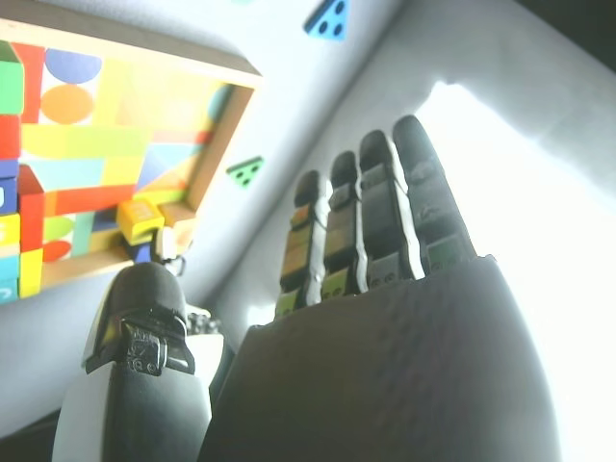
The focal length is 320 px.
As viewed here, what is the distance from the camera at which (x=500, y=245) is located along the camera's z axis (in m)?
0.49

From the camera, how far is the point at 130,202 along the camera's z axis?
29.9 centimetres

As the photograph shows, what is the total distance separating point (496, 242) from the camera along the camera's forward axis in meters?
0.49
